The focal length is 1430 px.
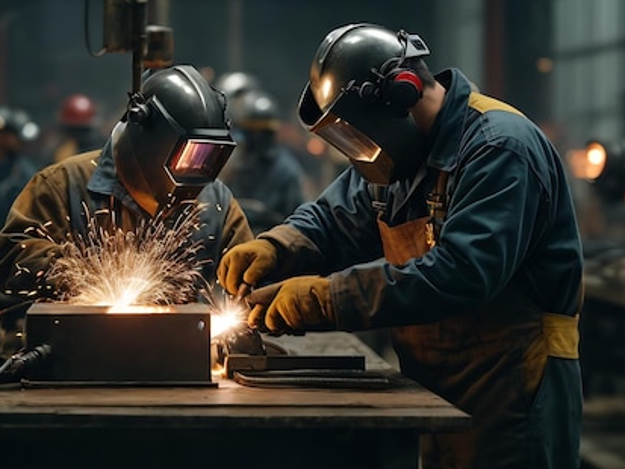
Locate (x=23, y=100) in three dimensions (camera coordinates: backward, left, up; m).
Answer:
(-18.67, 3.75, 1.74)

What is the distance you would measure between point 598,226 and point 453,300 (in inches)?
346

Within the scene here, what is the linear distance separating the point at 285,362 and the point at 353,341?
0.83 m

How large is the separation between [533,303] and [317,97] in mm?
681

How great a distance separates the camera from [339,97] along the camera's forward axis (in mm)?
3184

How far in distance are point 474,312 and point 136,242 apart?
928mm

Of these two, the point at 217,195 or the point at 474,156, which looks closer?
the point at 474,156

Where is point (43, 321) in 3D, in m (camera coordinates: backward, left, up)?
(-3.01, 0.56, -0.18)

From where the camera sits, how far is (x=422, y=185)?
10.9 ft

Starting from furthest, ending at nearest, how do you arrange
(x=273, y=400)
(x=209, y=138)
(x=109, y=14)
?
(x=109, y=14)
(x=209, y=138)
(x=273, y=400)

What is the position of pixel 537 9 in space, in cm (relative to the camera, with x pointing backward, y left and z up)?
(-1381, -219, 218)

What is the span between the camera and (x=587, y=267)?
7728mm

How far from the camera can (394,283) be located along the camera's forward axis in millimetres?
3018

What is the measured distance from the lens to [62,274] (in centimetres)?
351

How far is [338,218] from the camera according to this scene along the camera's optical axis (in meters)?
3.64

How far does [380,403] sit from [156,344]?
19.9 inches

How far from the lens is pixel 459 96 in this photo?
10.9ft

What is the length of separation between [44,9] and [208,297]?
15258 millimetres

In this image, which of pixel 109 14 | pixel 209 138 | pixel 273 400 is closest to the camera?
pixel 273 400

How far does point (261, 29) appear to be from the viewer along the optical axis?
733 inches

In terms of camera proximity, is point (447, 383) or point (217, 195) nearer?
point (447, 383)

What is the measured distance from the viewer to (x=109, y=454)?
9.16 feet

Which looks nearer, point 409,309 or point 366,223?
point 409,309
